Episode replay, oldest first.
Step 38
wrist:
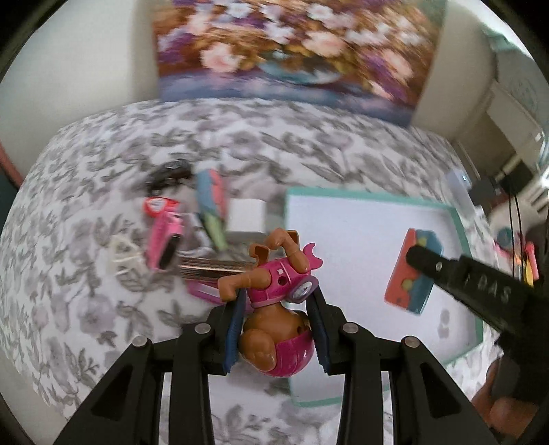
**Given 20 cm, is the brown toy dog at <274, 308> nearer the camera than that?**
yes

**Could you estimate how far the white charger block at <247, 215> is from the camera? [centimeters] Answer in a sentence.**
The depth is 22.3 cm.

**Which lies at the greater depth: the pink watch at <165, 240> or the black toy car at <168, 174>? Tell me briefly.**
The black toy car.

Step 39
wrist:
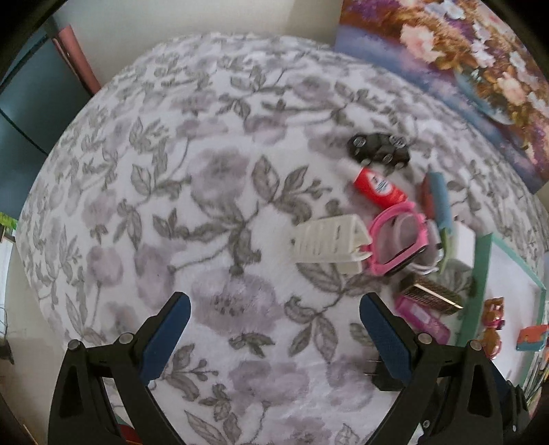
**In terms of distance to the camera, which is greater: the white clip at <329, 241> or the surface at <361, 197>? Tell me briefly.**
Farther: the surface at <361, 197>

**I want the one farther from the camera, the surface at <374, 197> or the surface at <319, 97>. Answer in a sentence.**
It would be the surface at <319, 97>.

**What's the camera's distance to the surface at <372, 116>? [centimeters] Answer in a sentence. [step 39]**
It's about 22.1 cm away.

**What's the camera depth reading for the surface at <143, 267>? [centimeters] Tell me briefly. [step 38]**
21.4 cm or so.

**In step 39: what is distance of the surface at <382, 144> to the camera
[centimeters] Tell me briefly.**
Somewhere near 18.0 cm.

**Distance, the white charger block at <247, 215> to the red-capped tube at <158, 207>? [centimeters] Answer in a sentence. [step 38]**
It comes to 11.4 cm.

